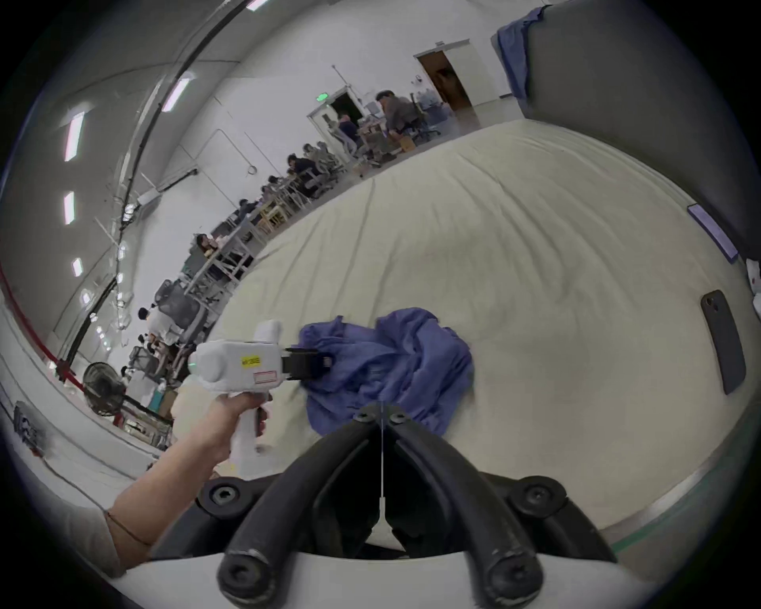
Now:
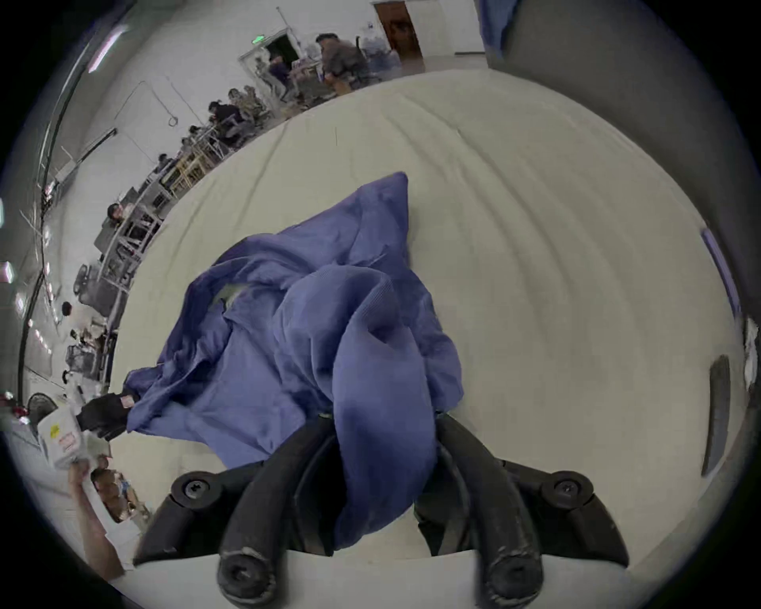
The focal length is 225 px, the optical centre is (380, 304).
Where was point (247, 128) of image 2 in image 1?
[324, 181]
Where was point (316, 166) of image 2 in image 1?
[411, 215]
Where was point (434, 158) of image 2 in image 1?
[488, 207]
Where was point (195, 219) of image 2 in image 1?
[305, 249]
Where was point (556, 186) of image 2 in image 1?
[563, 213]
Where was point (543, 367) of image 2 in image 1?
[552, 304]
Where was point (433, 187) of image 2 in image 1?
[488, 225]
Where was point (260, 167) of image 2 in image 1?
[362, 214]
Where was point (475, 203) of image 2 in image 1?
[512, 231]
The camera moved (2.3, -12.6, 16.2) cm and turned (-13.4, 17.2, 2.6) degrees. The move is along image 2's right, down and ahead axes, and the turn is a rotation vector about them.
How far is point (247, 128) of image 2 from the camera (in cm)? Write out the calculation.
Match in image 1: (324, 181)
Lens distortion: too large to triangulate
Depth by eye ≈ 295.7 cm
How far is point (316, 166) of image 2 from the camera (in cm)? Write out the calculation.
Match in image 1: (411, 215)
Lens distortion: too large to triangulate
Depth by eye ≈ 37.2 cm
